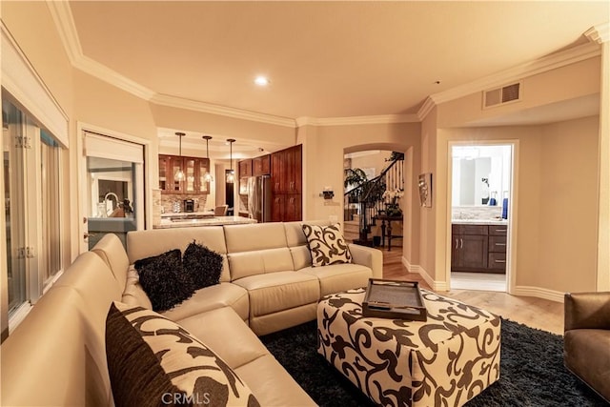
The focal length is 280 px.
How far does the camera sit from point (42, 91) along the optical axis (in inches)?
68.6

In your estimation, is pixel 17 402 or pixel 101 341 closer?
pixel 17 402

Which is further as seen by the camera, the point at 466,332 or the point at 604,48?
the point at 604,48

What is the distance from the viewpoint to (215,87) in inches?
139

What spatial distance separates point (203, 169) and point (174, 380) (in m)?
7.64

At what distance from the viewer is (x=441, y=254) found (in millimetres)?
3830

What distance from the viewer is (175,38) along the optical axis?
2.41 meters

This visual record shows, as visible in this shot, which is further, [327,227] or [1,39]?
[327,227]

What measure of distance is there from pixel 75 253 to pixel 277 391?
2.58m

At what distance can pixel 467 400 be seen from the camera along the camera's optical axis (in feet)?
5.38

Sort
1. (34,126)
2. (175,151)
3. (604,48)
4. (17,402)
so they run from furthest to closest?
(175,151)
(604,48)
(34,126)
(17,402)

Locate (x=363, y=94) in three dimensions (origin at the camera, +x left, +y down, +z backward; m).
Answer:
(-0.80, -1.49, -3.78)

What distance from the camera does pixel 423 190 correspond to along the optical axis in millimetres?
4293

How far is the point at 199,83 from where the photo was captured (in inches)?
134

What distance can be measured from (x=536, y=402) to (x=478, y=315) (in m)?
0.60

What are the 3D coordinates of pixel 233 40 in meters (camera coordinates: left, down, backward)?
(0.63, -1.45, -2.45)

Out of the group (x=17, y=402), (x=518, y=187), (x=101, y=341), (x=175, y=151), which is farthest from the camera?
(x=175, y=151)

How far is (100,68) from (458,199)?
6239 mm

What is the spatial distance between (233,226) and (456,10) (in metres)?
2.78

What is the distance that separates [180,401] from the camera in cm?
56

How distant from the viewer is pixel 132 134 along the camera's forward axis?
3465 mm

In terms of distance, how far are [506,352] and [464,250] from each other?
281 centimetres

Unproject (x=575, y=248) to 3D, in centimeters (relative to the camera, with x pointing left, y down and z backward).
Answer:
(-326, 54, -331)
